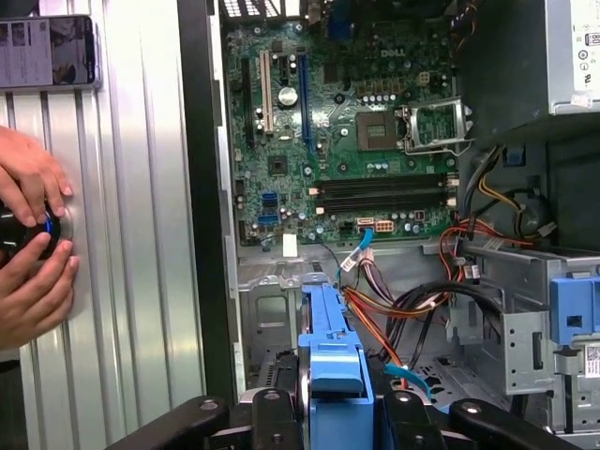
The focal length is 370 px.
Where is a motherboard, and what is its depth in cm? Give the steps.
Pixel: (356, 123)
Endpoints: (338, 29), (347, 241)
Apparent size = √((347 - 338)² + (241 - 29)²) = 212 px
Physical size ≈ 22.9 cm
Depth = focal length × physical size / apparent size = 370 × 22.9 / 212 = 40.0 cm
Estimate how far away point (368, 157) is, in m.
0.406
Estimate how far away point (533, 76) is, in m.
0.278
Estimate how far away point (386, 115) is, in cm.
40.2
